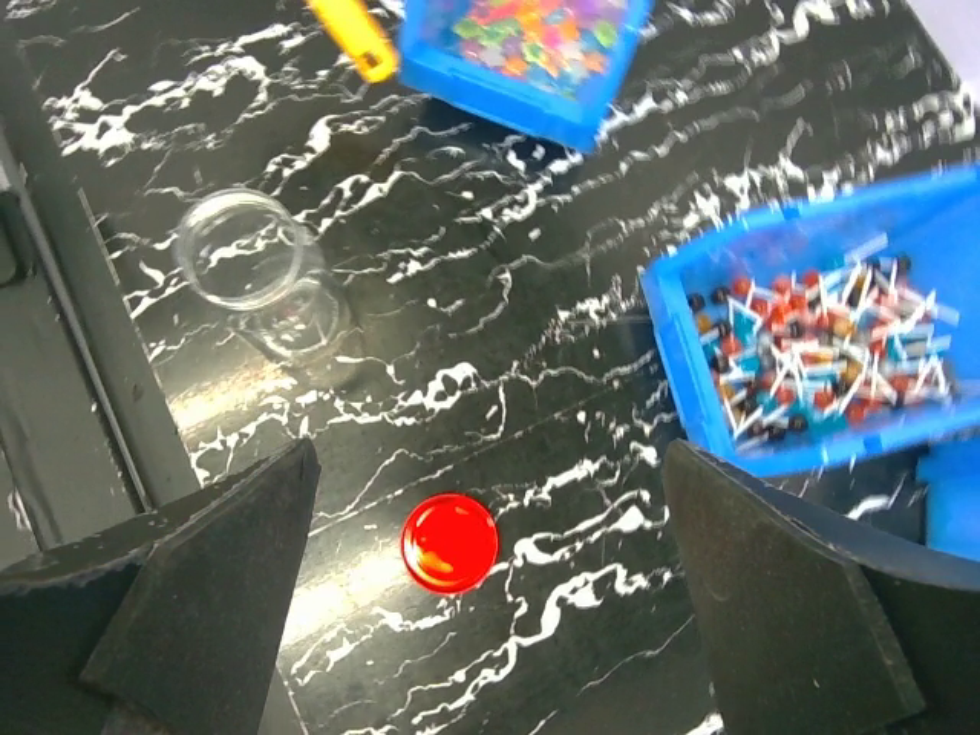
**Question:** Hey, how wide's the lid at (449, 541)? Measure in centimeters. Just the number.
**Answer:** 6.7

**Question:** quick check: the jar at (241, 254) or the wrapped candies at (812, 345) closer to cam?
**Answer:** jar

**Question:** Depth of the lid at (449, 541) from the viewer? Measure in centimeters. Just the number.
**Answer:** 40.3

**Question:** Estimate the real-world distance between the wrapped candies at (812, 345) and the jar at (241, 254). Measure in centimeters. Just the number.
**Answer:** 39.3

